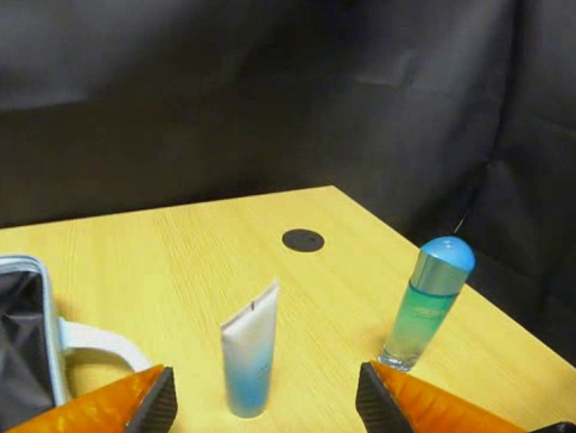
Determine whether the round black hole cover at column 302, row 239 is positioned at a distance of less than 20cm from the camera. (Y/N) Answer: N
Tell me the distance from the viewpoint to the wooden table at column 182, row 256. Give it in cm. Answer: 41.1cm
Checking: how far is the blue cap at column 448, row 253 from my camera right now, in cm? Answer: 21.2cm
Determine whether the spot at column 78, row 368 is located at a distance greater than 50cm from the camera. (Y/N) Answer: N
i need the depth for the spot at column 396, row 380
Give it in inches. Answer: 4.8in
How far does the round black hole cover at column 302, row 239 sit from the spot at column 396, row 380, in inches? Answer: 13.9in
